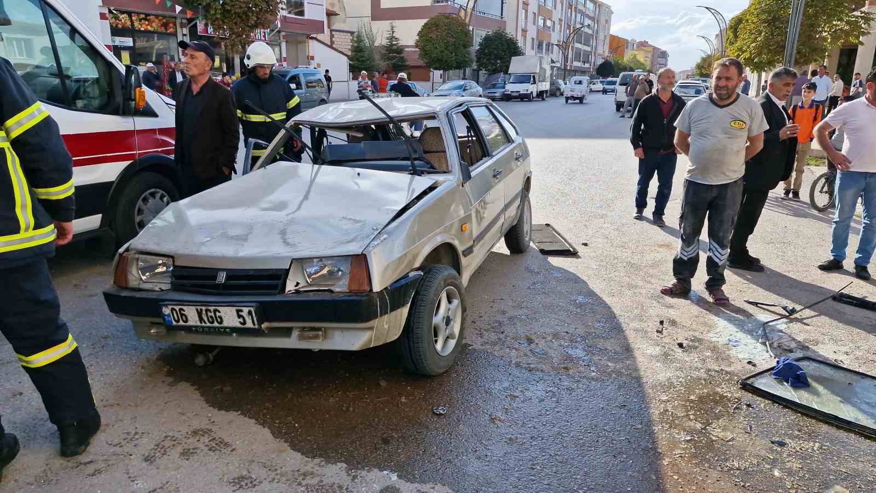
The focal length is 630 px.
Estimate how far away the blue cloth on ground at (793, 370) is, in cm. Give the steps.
Endpoints: (774, 367), (810, 384)
Physical size ≈ 22.3 cm
Apparent size = √((810 − 774)² + (384 − 367)²) = 40 px
Distance from the camera = focal length × physical size / apparent size = 630 × 22.3 / 40 = 351.2 cm
